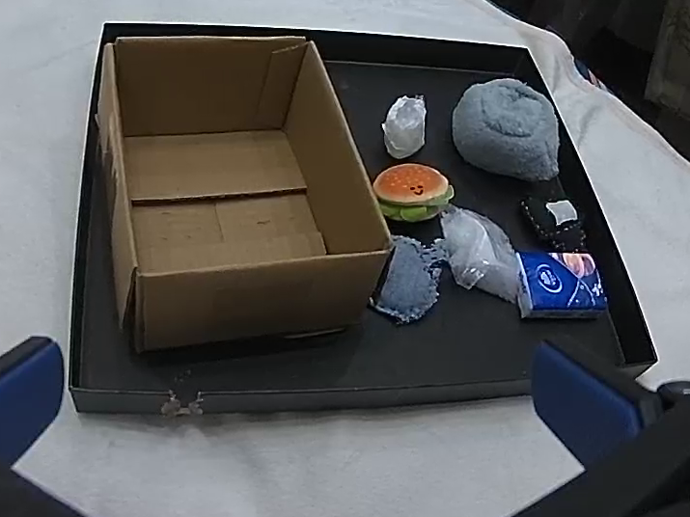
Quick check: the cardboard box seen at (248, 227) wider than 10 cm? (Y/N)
Y
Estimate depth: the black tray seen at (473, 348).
50.4 cm
